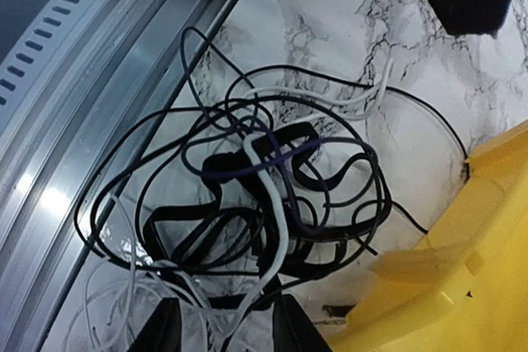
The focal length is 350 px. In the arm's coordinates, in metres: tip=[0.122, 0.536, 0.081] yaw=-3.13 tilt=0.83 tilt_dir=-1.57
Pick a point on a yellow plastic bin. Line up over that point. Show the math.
Yellow plastic bin: at (498, 283)
Spot straight below the gripper: (225, 295)
Offset right in the picture ≈ 0.162 m
Offset up in the picture ≈ -0.014 m, after correcting for the viewing angle (in raw pixels, the point is above the landing spot)
Picture right, in the arm's axes = (cos(yaw), sin(yaw)) = (cos(-3.13), sin(-3.13)) = (-1.000, -0.012)
Picture up, in the arm's axes = (-sin(yaw), cos(yaw)) = (0.012, -1.000)
Move = offset right * picture right + offset up * picture up = 0.162 * (-1.000, -0.012) + (-0.014) * (0.012, -1.000) = (-0.162, 0.012) m
Target = tip + move = (0.122, 0.536) + (-0.162, 0.012) = (-0.040, 0.548) m
Length of the move = sqrt((-0.162)^2 + 0.012^2) = 0.162 m
Lined up before moving (within 0.02 m)? 0.162 >= 0.02, so no
